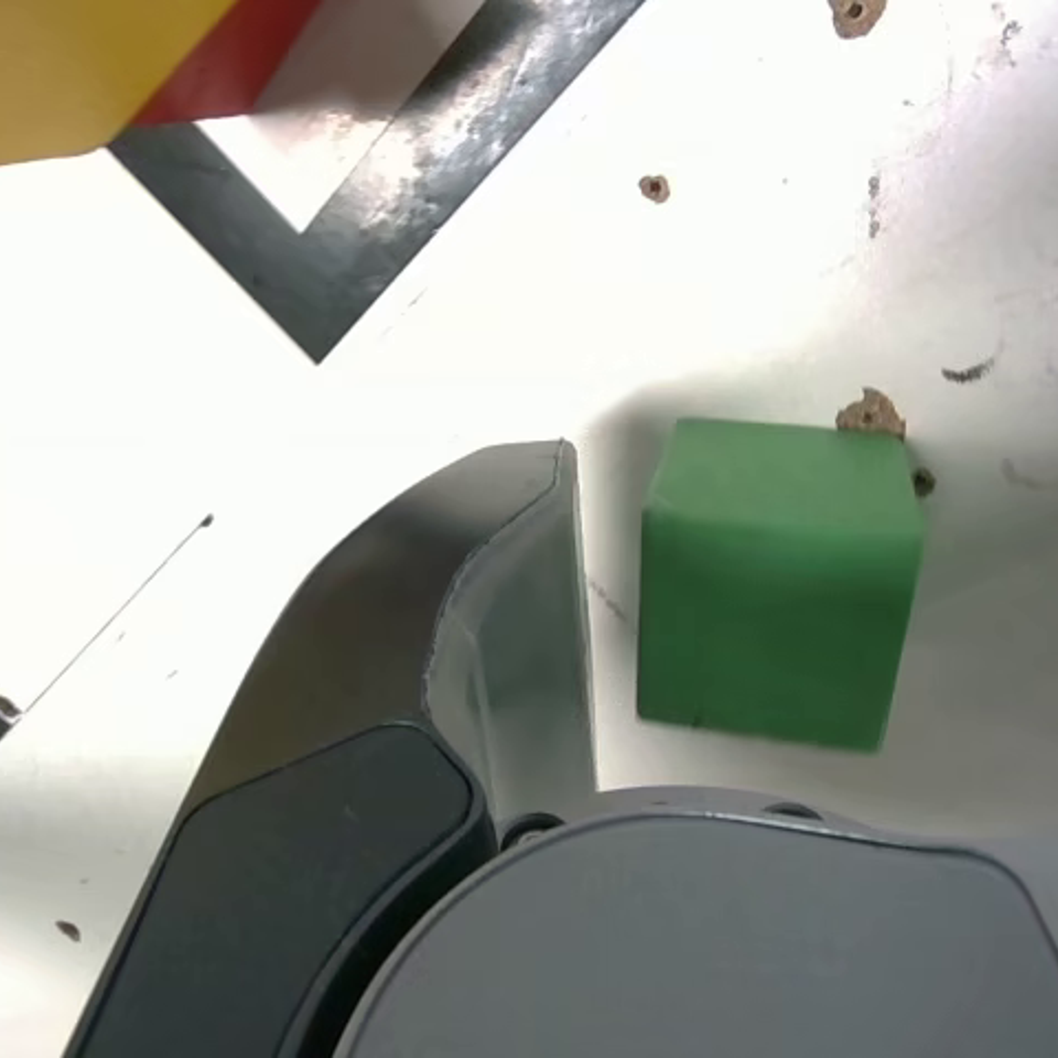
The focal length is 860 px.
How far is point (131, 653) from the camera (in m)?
0.228
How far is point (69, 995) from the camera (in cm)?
32.7
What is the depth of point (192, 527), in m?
0.203
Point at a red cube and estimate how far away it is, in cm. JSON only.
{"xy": [230, 62], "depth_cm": 13.0}
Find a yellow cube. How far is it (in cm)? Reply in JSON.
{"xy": [42, 67], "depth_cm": 9.3}
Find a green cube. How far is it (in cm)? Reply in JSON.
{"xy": [779, 607], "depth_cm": 12.8}
